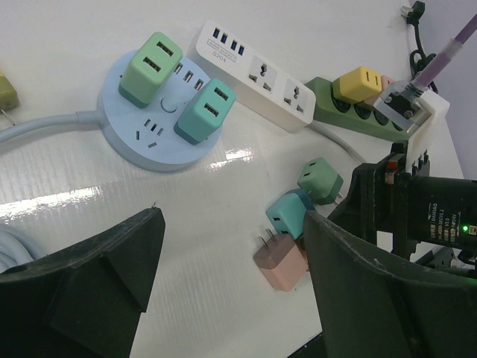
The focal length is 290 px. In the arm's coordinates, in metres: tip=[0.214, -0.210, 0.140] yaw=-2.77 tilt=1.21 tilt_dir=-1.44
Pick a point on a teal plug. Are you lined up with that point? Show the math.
Teal plug: at (203, 117)
Where the gripper would land if lowered vertically: (158, 230)
Gap right in the image ≈ 0.006 m
Gap up in the image ≈ 0.078 m
Image right, in the arm's axes = (cos(yaw), sin(yaw)) = (cos(-2.77), sin(-2.77)) = (-0.932, -0.363)
Image up, in the arm's axes = (-sin(yaw), cos(yaw)) = (0.363, -0.932)
Move = gap right × image right + gap up × image up = 0.006 × (-0.932, -0.363) + 0.078 × (0.363, -0.932) = (0.023, -0.075) m
Goal = tip + move = (0.214, -0.210) + (0.023, -0.075) = (0.237, -0.285) m
Distance to move = √(0.023² + (-0.075)²) = 0.078 m
Lined up (within 0.02 m)? 0.078 ≥ 0.02, so no
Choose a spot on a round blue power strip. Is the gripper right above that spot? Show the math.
Round blue power strip: at (141, 134)
Where the gripper would land if lowered vertically: (158, 230)
Gap right in the image ≈ -0.028 m
Gap up in the image ≈ 0.073 m
Image right, in the arm's axes = (cos(yaw), sin(yaw)) = (cos(-2.77), sin(-2.77)) = (-0.932, -0.363)
Image up, in the arm's axes = (-sin(yaw), cos(yaw)) = (0.363, -0.932)
Move = gap right × image right + gap up × image up = -0.028 × (-0.932, -0.363) + 0.073 × (0.363, -0.932) = (0.053, -0.058) m
Goal = tip + move = (0.214, -0.210) + (0.053, -0.058) = (0.267, -0.268) m
Distance to move = √(0.053² + (-0.058)²) = 0.079 m
Lined up (within 0.02 m)? 0.079 ≥ 0.02, so no
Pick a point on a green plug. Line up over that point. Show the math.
Green plug: at (320, 180)
Where the gripper would land if lowered vertically: (158, 230)
Gap right in the image ≈ 0.179 m
Gap up in the image ≈ 0.065 m
Image right, in the arm's axes = (cos(yaw), sin(yaw)) = (cos(-2.77), sin(-2.77)) = (-0.932, -0.363)
Image up, in the arm's axes = (-sin(yaw), cos(yaw)) = (0.363, -0.932)
Move = gap right × image right + gap up × image up = 0.179 × (-0.932, -0.363) + 0.065 × (0.363, -0.932) = (-0.143, -0.126) m
Goal = tip + move = (0.214, -0.210) + (-0.143, -0.126) = (0.071, -0.336) m
Distance to move = √((-0.143)² + (-0.126)²) = 0.191 m
Lined up to begin with (within 0.02 m)? 0.191 ≥ 0.02, so no
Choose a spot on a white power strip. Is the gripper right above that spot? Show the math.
White power strip: at (262, 86)
Where the gripper would land if lowered vertically: (158, 230)
Gap right in the image ≈ 0.091 m
Gap up in the image ≈ 0.157 m
Image right, in the arm's axes = (cos(yaw), sin(yaw)) = (cos(-2.77), sin(-2.77)) = (-0.932, -0.363)
Image up, in the arm's axes = (-sin(yaw), cos(yaw)) = (0.363, -0.932)
Move = gap right × image right + gap up × image up = 0.091 × (-0.932, -0.363) + 0.157 × (0.363, -0.932) = (-0.028, -0.179) m
Goal = tip + move = (0.214, -0.210) + (-0.028, -0.179) = (0.186, -0.389) m
Distance to move = √((-0.028)² + (-0.179)²) = 0.181 m
Lined up (within 0.02 m)? 0.181 ≥ 0.02, so no
